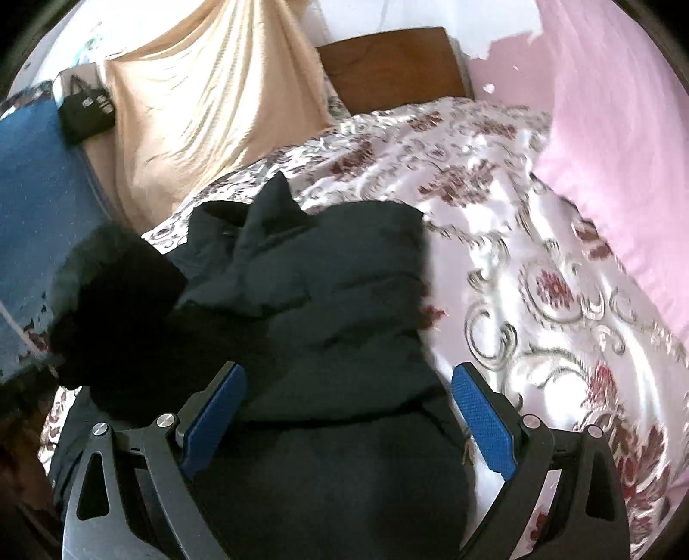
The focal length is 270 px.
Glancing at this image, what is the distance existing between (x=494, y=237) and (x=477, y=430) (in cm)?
22.9

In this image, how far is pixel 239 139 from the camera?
0.89 m

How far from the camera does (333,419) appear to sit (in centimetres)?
15.5

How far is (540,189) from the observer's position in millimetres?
274

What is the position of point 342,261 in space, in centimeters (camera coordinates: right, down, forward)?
(-0.2, -3.1, 26.6)

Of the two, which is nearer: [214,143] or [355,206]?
[355,206]

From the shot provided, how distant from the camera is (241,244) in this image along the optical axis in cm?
36.0

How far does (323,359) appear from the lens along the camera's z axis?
0.19m

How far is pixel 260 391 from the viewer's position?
17.9 cm

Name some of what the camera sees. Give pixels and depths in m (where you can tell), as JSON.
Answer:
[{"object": "carried sleeve", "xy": [115, 302]}, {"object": "small black bag", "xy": [86, 107]}, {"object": "wooden headboard", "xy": [392, 64]}, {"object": "tan cloth", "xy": [206, 99], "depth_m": 0.863}]

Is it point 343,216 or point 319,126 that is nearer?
point 343,216

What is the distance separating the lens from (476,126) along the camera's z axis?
564 mm

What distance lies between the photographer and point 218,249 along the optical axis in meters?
0.38

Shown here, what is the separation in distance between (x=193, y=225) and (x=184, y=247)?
0.04m

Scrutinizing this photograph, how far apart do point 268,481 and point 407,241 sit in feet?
0.80

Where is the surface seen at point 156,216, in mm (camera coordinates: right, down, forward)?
(-890, -355, 980)

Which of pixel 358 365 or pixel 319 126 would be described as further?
pixel 319 126

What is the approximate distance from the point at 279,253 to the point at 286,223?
0.191 feet
